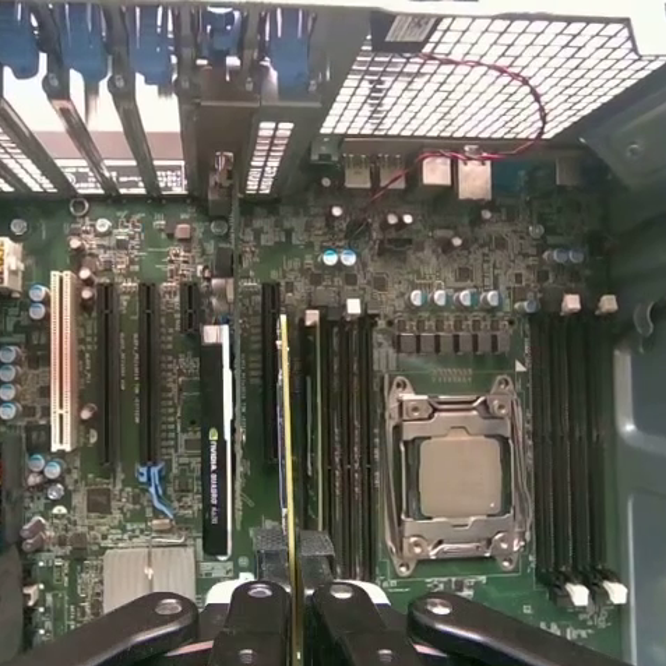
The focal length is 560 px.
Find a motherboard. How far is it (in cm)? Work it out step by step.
Pixel: (140, 355)
Endpoints: (22, 439), (534, 419)
Apparent span = √((534 - 22)² + (439 - 419)²) = 512 px
Physical span ≈ 26.4 cm
Depth = focal length · physical span / apparent span = 560 · 26.4 / 512 = 28.9 cm
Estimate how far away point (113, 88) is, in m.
0.17
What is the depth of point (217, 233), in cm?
28.3
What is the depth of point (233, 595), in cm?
11.8
